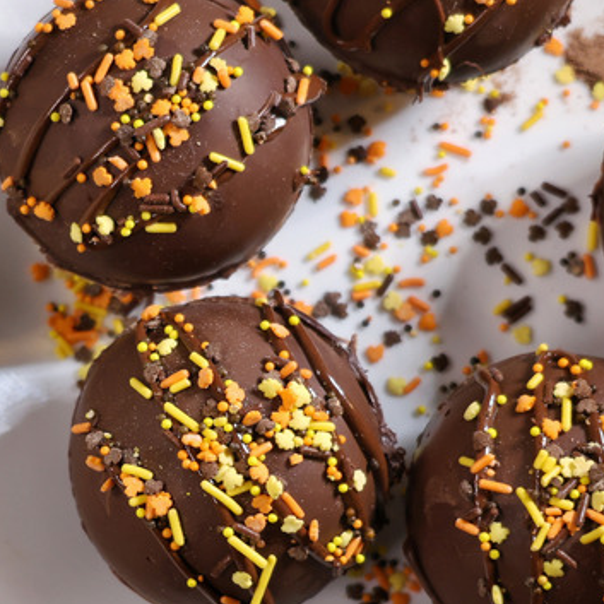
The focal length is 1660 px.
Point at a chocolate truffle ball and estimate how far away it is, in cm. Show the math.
Pixel: (230, 459)
Opposite edges: (127, 332), (325, 582)
Size in pixels = √((325 − 127)² + (582 − 332)²) = 319 px
Real size ≈ 5.6 cm
Depth = focal length × real size ÷ size in pixels = 1660 × 5.6 ÷ 319 = 29.1 cm
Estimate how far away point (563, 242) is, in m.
0.332
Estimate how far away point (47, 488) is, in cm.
32.7
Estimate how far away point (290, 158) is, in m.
0.301
